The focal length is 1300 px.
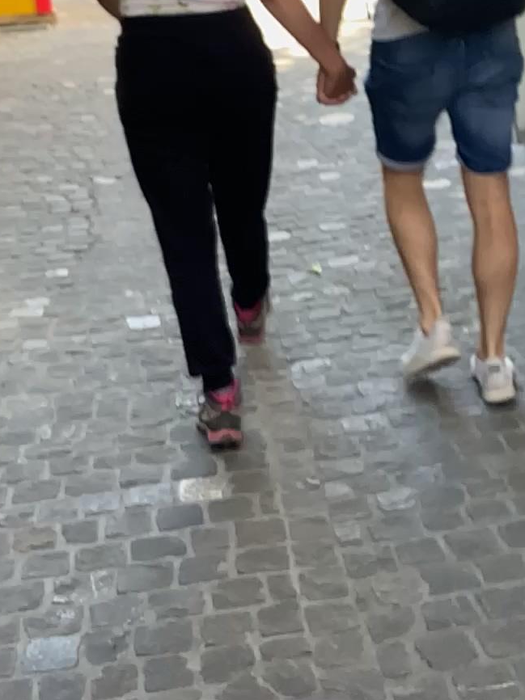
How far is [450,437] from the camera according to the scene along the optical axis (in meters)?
3.15

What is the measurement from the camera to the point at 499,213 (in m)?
3.18

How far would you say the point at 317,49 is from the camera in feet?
9.70

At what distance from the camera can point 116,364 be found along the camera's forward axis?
377 centimetres

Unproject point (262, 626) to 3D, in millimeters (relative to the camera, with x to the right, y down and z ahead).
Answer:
(3, 508, 2472)

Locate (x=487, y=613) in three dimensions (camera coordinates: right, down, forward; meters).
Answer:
(0.42, 0.49, 2.43)

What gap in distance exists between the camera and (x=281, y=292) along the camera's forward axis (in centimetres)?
431

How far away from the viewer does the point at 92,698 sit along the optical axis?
90.8 inches

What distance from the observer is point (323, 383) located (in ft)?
11.6

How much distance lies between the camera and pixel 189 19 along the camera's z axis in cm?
300

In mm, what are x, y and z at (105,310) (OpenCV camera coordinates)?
(-496, -128, 4214)

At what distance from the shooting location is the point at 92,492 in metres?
3.03
